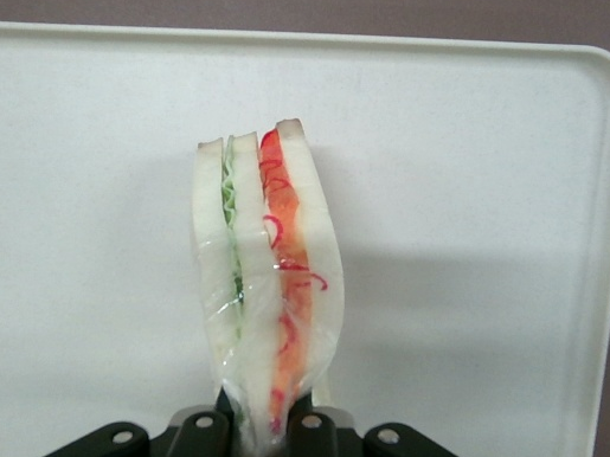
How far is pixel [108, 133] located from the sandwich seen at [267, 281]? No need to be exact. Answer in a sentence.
I get 14 cm.

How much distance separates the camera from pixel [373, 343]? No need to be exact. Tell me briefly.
Maybe 26 cm.

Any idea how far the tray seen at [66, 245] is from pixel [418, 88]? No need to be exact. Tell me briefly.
~21 cm

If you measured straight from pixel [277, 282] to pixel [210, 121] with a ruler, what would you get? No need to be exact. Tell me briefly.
roughly 12 cm

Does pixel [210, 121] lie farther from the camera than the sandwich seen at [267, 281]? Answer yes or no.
Yes

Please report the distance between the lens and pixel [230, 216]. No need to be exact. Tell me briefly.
17 cm, roughly.

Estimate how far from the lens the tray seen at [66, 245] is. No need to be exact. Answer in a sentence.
I'd estimate 25 cm.

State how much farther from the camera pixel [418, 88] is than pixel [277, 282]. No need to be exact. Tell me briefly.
8 cm more distance.

